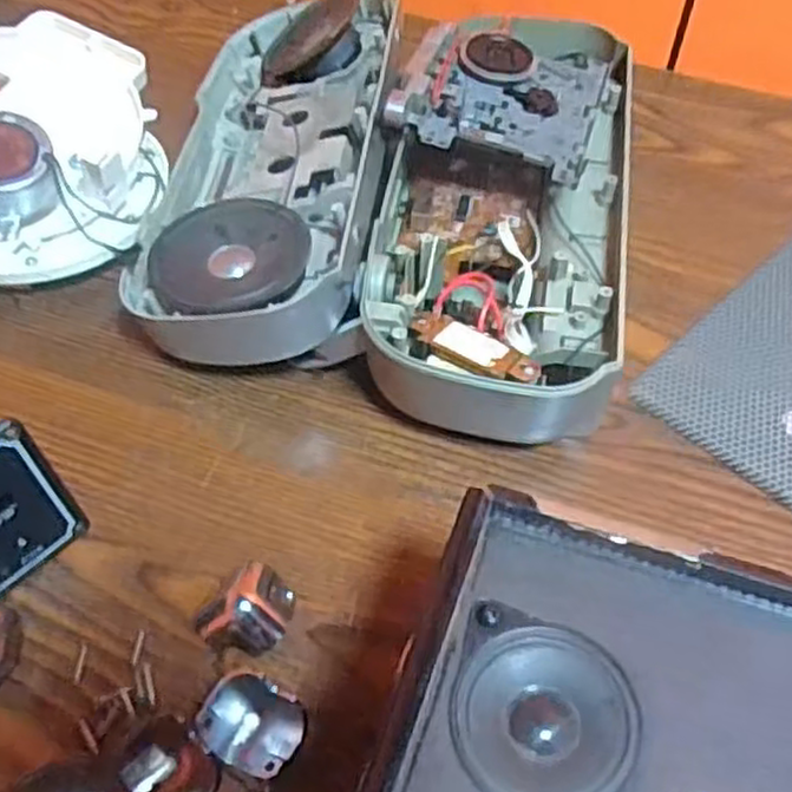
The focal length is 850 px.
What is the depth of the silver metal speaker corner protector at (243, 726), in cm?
30.8
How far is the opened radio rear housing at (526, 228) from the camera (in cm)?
43.7
